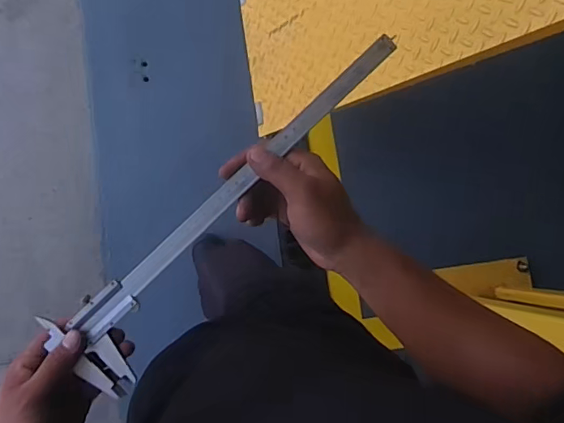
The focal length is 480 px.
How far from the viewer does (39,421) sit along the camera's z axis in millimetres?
408

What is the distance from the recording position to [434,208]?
1243mm

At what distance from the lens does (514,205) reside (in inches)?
41.31

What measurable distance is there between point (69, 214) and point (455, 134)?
1207 mm

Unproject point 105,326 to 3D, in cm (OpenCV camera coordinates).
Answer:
(-15.8, 10.3, 43.2)

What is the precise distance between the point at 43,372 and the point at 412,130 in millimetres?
1040

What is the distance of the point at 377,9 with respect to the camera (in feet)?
3.297

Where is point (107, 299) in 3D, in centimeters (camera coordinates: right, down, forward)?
(-15.7, 7.9, 43.3)

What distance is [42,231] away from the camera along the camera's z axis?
1584mm

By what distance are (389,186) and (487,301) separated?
0.413m

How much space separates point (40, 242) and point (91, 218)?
0.681 feet

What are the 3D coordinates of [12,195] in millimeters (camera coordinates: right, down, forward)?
(-895, -53, 1602)

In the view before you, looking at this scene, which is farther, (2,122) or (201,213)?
(2,122)

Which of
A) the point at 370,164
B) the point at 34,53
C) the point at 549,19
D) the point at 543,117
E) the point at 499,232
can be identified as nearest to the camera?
the point at 549,19

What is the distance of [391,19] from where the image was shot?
3.209 feet

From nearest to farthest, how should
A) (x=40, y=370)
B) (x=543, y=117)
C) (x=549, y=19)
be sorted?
(x=40, y=370) < (x=549, y=19) < (x=543, y=117)

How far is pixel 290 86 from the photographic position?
1222mm

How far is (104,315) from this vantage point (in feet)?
1.429

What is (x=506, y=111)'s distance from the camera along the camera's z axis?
1.029 metres

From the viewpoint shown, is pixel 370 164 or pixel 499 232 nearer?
pixel 499 232

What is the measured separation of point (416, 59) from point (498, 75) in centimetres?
21.6

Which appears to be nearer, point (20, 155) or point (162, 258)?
point (162, 258)

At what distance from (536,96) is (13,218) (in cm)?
154.2
